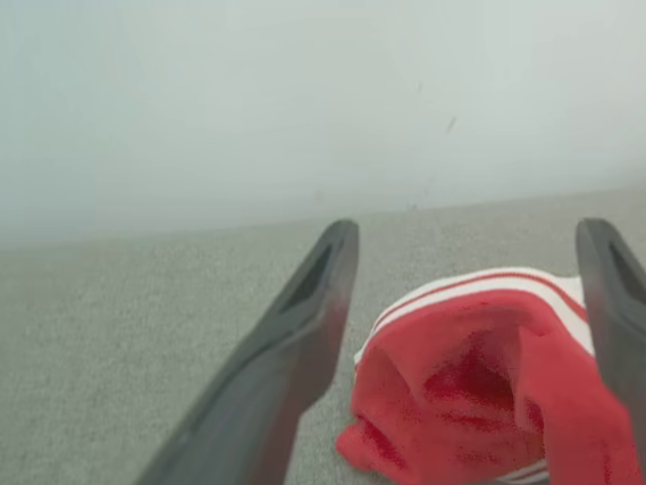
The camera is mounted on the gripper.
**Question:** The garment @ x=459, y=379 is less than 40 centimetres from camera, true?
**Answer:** Yes

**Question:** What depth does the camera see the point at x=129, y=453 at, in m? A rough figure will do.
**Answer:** 0.23 metres

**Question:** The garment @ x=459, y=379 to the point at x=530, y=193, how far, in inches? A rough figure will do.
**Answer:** 17 inches

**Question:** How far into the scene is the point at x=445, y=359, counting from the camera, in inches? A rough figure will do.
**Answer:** 7 inches

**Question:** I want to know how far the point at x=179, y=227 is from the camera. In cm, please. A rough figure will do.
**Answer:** 52 centimetres

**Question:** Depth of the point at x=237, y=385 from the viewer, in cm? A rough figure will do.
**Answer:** 8 centimetres

